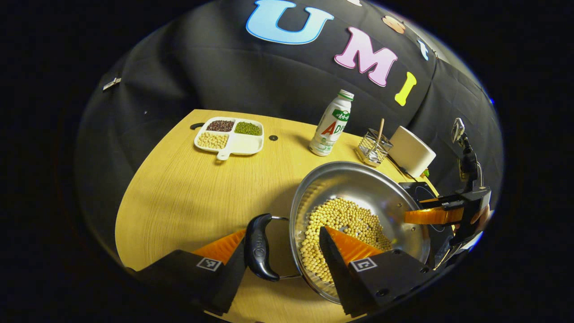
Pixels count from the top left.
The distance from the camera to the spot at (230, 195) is 8.3 in.
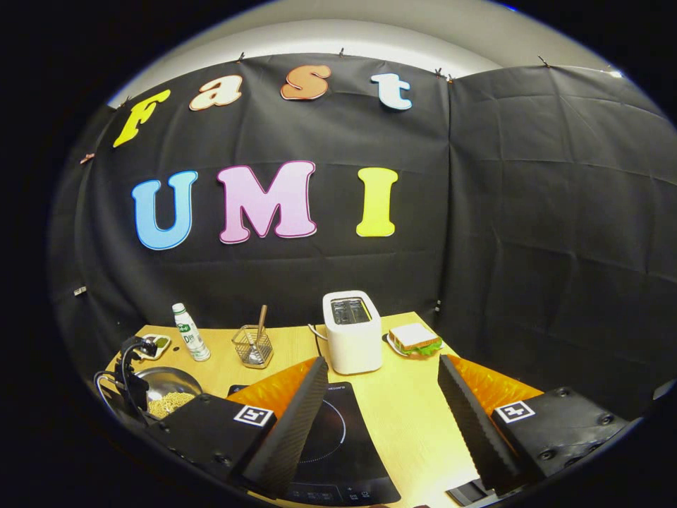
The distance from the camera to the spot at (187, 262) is 29.9 in.
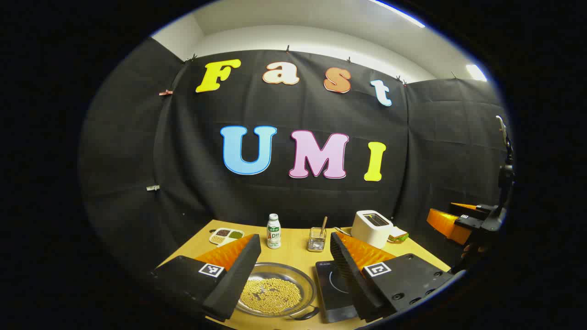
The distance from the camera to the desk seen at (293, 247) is 23.7 in.
